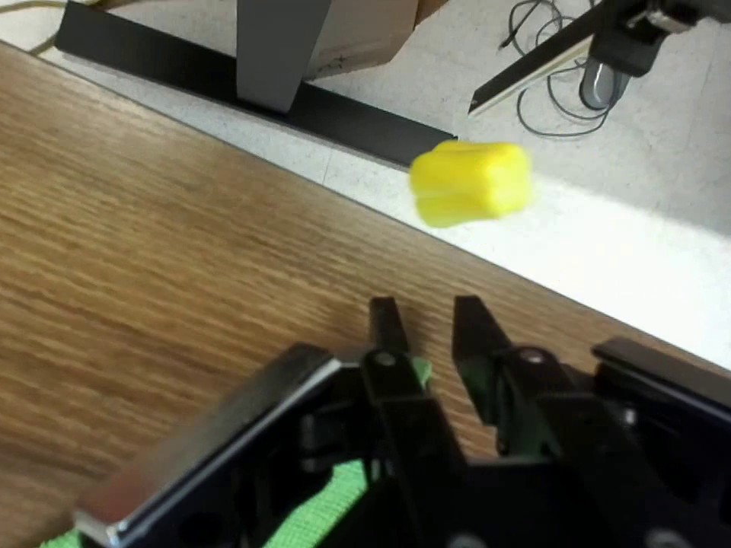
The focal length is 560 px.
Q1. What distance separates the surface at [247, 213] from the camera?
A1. Approximately 0.184 m.

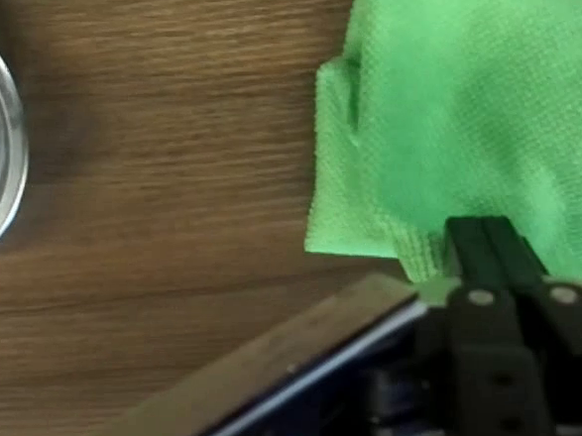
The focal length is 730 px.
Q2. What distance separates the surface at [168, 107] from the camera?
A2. Approximately 0.257 m.

